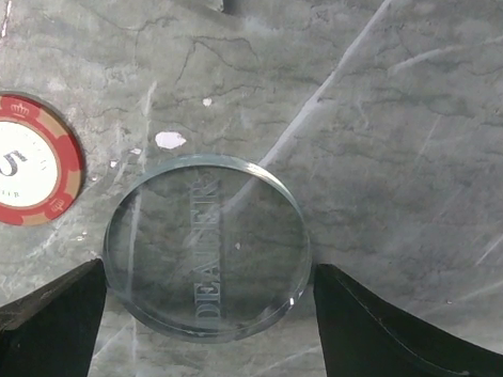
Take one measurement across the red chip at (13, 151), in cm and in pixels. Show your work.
Real size ≈ 4.0 cm
Opposite edges: (13, 94), (13, 223)
Size in the image = 223 - 94 = 129 px
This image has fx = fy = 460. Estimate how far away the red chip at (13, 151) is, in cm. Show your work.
Distance = focal length · real size / size in the image = 460 · 4.0 / 129 = 14.3 cm
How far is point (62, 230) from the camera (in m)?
0.146
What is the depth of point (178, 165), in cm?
13.7
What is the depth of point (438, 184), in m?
0.138
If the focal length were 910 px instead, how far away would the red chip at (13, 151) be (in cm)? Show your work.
Distance = focal length · real size / size in the image = 910 · 4.0 / 129 = 28.2 cm
